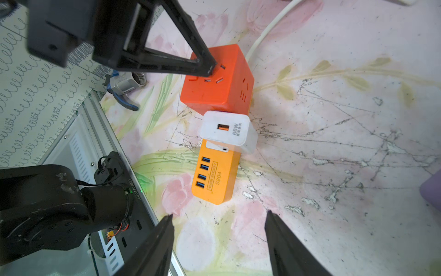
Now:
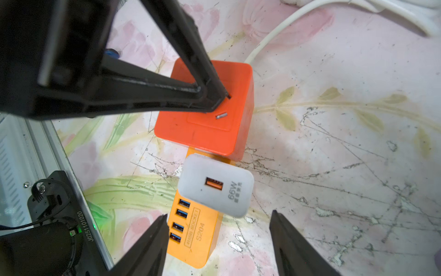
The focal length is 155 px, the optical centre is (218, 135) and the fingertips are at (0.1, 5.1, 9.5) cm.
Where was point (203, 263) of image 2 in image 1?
[221, 200]
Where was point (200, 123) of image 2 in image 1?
[207, 88]
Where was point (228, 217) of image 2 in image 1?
[241, 172]
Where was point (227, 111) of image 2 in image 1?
[223, 77]
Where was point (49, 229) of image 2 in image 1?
[112, 188]
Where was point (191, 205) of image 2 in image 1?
[211, 160]
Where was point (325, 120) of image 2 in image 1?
[318, 88]
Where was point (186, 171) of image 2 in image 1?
[204, 123]
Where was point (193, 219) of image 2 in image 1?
[213, 170]
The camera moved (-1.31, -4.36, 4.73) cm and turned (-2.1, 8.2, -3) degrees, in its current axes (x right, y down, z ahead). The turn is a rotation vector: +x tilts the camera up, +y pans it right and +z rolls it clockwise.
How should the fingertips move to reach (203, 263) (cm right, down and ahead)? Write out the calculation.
Same point in image 1: (221, 200)
Lens distortion: small
With the camera's turn undone = (221, 200) rotated by (2.1, -8.2, 3) degrees = (196, 193)
Parallax in y = 193 - 263 = -70 px
Pixels from centre = 193 - 135 = 58 px
Depth = (focal length · move down - pixels from centre · move ahead) / parallax = (155 · (-4.36) - 58 · 4.73) / (-70) = (-675.8 - 274.34) / (-70) = -950.14 / (-70) = 13.6 cm
Right of the camera ≈ -1.3 cm
Down from the camera ≈ 10.5 cm
Offset = (right, down, depth) - fingertips = (-1.3, 10.5, 13.6) - (0.1, 5.1, 9.5) = (-1.4, 5.4, 4.1) cm
Is that point where the fingertips would close? no
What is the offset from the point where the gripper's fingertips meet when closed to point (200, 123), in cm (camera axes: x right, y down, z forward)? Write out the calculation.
Same point in image 1: (207, 88)
Lens distortion: small, but non-square pixels can throw off triangulation
Depth ≈ 12.6 cm
Right of the camera = (x - centre x) · depth / focal length = (200 - 218) · 12.6 / 155 = -1.5 cm
Down from the camera = (y - centre y) · depth / focal length = (123 - 135) · 12.6 / 155 = -1.0 cm
Offset = (right, down, depth) - fingertips = (-1.5, -1.0, 12.6) - (0.1, 5.1, 9.5) = (-1.6, -6.1, 3.1) cm
Is that point where the fingertips would close? no
